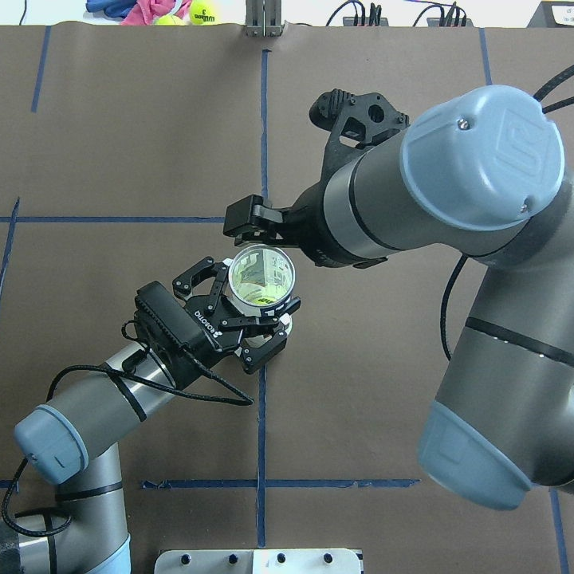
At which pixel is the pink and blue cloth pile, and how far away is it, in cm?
(131, 12), 116.0 cm
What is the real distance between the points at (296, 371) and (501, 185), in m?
0.565
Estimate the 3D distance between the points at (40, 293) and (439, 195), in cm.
70.9
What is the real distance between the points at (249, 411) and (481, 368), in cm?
48.4
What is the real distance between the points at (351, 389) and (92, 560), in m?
0.394
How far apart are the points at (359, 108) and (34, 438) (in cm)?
41.8
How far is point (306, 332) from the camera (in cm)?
83.2
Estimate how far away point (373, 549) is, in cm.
73.0
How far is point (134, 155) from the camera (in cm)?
93.8
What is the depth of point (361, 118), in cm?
44.1
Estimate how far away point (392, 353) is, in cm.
82.1
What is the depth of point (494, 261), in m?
0.358
